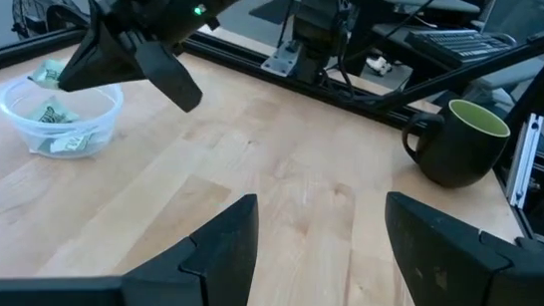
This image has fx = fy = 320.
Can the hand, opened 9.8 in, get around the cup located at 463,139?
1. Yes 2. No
1. Yes

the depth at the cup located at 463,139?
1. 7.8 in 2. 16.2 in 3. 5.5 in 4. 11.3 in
2. 16.2 in

